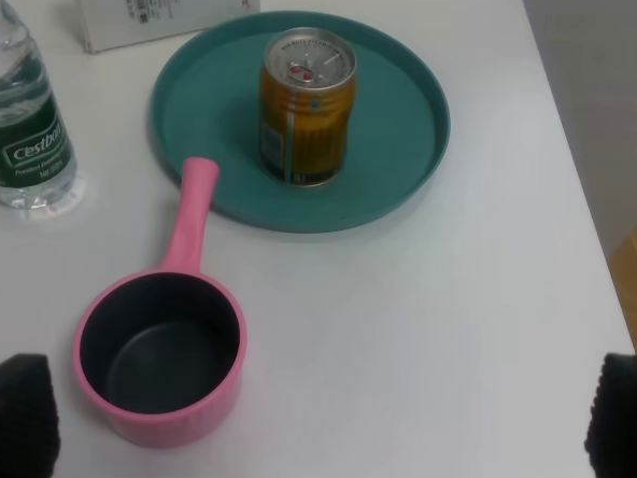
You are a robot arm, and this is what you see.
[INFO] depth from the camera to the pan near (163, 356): 38.1 centimetres.
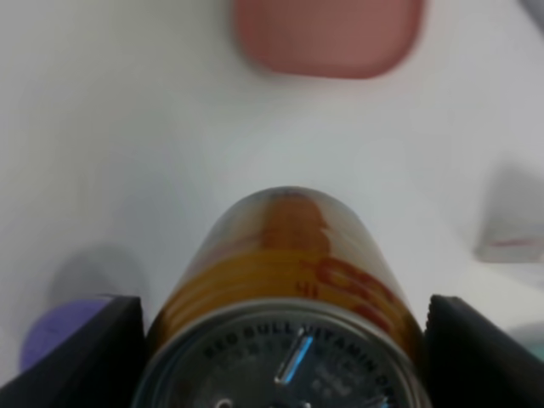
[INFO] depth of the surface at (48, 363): 8.2 centimetres.
